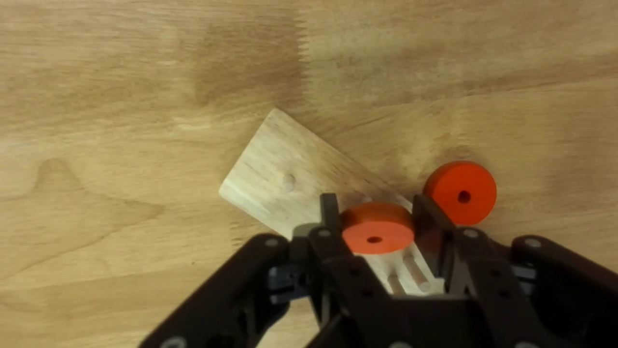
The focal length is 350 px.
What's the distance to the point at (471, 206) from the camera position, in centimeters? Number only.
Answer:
19.3
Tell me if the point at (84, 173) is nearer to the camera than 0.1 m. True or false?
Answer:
False
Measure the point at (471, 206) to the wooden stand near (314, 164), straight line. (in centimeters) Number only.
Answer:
8.9
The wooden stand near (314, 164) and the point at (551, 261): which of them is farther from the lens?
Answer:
wooden stand near (314, 164)
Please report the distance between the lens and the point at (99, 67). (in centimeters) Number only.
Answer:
17.4
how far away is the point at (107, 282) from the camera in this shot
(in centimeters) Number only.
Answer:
20.2
